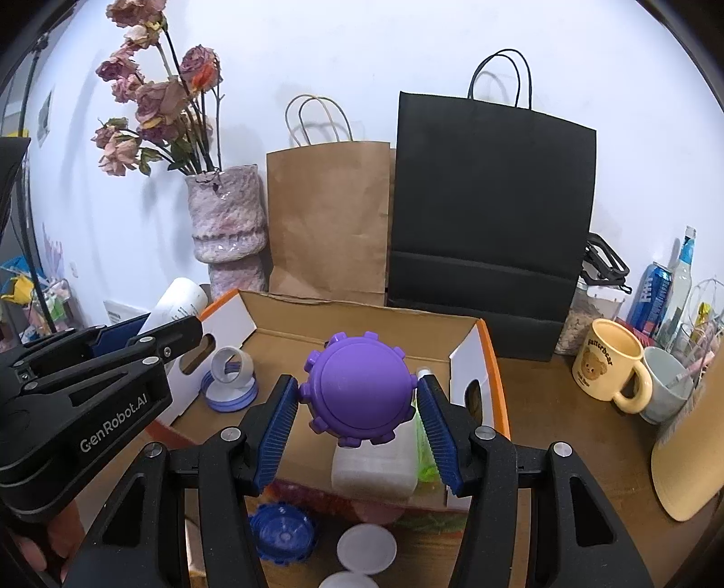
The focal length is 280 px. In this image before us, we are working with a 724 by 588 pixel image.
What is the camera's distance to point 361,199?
0.353 metres

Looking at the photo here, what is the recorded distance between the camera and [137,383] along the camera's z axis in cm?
6.7

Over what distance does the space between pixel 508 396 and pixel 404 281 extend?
19.0cm

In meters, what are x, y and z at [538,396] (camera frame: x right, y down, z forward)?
(0.217, 0.109, 0.271)

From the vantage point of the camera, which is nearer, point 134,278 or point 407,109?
point 407,109

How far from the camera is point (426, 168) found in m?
0.276

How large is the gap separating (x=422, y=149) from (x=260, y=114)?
1.006ft

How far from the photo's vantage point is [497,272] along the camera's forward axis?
303 millimetres

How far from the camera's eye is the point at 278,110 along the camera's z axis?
366mm

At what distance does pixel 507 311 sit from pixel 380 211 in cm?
21.2

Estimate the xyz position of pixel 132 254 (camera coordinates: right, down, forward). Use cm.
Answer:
(-67.7, -15.7, 62.0)

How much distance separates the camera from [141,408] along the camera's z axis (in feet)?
0.216

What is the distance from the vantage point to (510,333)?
32.7 centimetres

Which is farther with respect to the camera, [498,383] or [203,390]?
[203,390]

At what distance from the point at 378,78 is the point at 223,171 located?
0.877 ft

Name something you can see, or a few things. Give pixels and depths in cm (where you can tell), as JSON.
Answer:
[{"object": "white bottle", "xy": [181, 301], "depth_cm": 14.0}, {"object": "tape roll", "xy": [233, 367]}, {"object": "blue gear lid", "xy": [283, 536], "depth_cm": 14.4}, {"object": "translucent jar", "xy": [373, 466], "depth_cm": 17.2}, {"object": "blue ring", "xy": [231, 398]}, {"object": "grey cup", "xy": [665, 385]}]

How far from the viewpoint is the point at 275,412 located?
0.272 ft
